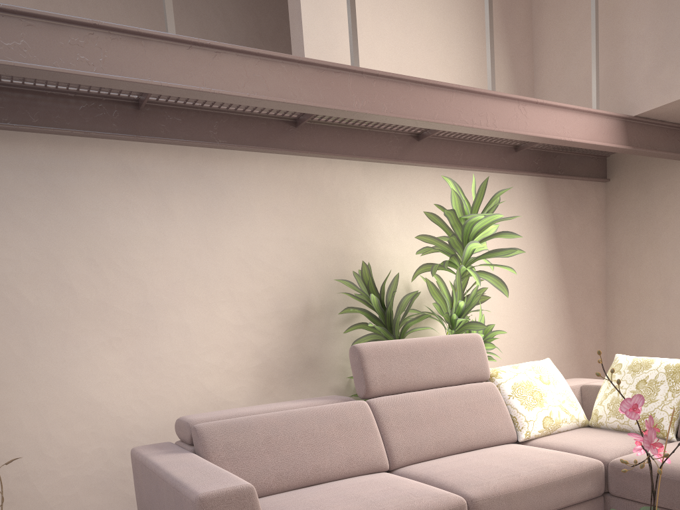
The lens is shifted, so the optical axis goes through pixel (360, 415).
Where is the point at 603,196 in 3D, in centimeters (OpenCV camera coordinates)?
(197, -178, 488)

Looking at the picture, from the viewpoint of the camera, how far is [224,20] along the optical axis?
4.98 metres

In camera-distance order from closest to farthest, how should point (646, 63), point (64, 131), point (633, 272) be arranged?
point (64, 131) < point (646, 63) < point (633, 272)

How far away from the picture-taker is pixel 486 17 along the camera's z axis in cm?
326

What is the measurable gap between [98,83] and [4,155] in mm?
767

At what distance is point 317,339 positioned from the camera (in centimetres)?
368

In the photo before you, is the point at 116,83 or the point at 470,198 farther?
the point at 470,198

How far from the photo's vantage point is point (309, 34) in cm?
357

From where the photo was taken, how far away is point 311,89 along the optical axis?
276 centimetres

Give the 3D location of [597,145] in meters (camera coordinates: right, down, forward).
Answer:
(1.48, -1.68, 3.75)

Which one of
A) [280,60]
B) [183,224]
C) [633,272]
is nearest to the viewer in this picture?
[280,60]

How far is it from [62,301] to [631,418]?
8.77ft

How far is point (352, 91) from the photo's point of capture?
2866 mm

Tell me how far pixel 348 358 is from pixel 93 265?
1538 millimetres

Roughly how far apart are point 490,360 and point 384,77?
5.41 ft

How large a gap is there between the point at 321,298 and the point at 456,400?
1186 mm

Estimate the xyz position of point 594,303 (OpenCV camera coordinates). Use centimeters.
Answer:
(193, -92, 495)

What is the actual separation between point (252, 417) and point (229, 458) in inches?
8.8

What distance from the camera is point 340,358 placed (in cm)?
377

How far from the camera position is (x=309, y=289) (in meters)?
3.62

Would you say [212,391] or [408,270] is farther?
[408,270]

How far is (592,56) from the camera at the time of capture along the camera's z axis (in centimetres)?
371

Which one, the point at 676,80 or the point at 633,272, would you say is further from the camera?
the point at 633,272
